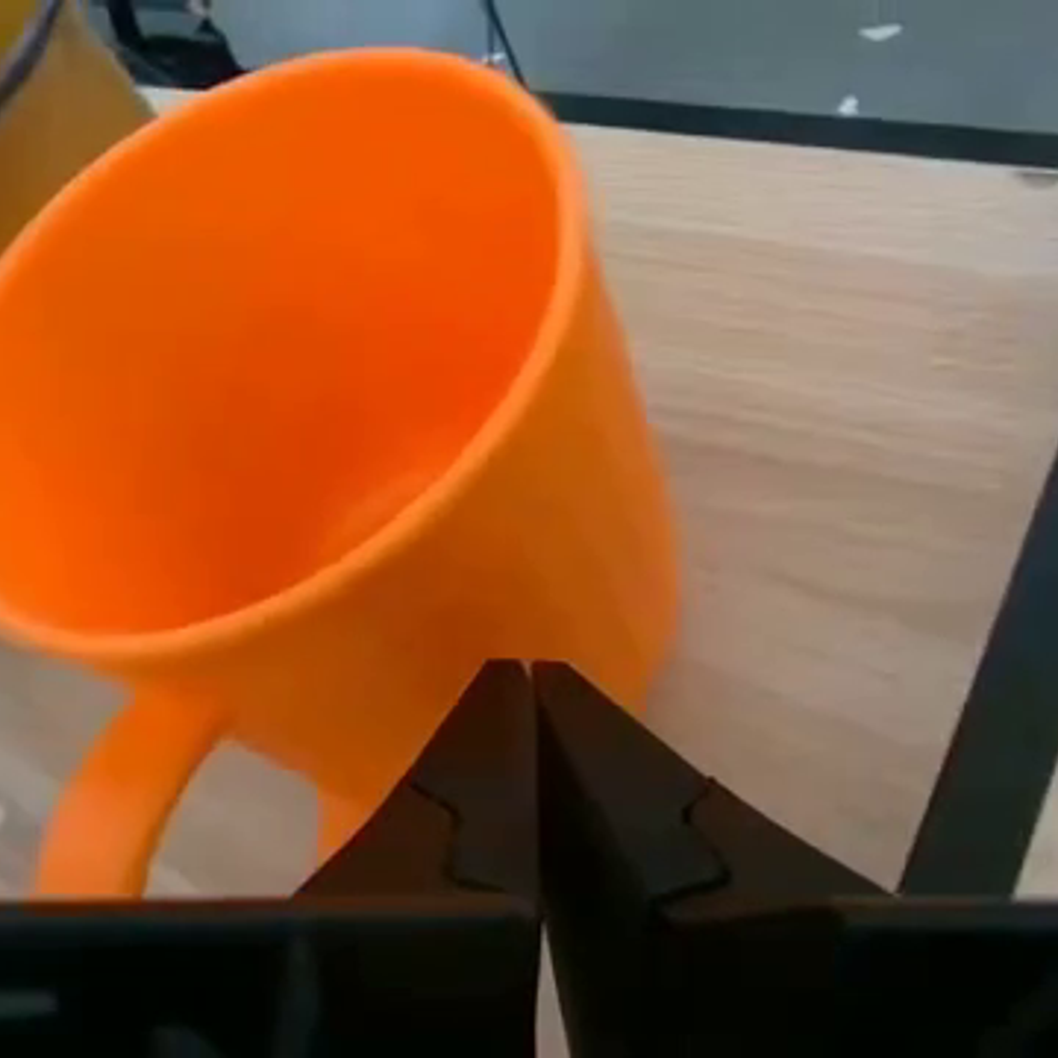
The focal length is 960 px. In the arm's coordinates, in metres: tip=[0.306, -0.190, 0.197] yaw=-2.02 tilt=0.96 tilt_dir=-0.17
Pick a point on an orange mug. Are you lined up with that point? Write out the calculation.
Orange mug: at (312, 442)
Where the gripper would land if lowered straight down: (751, 951)
Gap right in the image ≈ -0.049 m
Gap up in the image ≈ 0.066 m
Image right, in the arm's axes = (cos(yaw), sin(yaw)) = (cos(-2.02), sin(-2.02)) = (-0.434, -0.901)
Image up, in the arm's axes = (-sin(yaw), cos(yaw)) = (0.901, -0.434)
Move = gap right × image right + gap up × image up = -0.049 × (-0.434, -0.901) + 0.066 × (0.901, -0.434) = (0.081, 0.016) m
Target = tip + move = (0.306, -0.190) + (0.081, 0.016) = (0.387, -0.174) m
Distance to move = √(0.081² + 0.016²) = 0.083 m
Lined up (within 0.02 m)? 0.083 ≥ 0.02, so no
